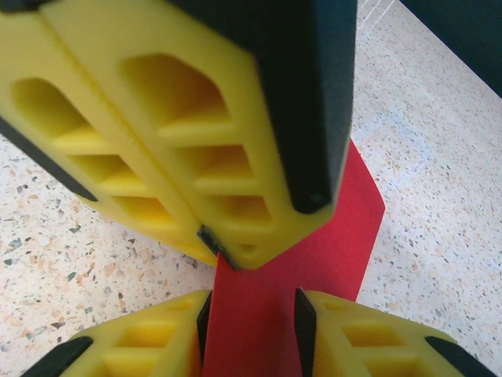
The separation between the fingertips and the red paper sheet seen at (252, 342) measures 1 centimetre.
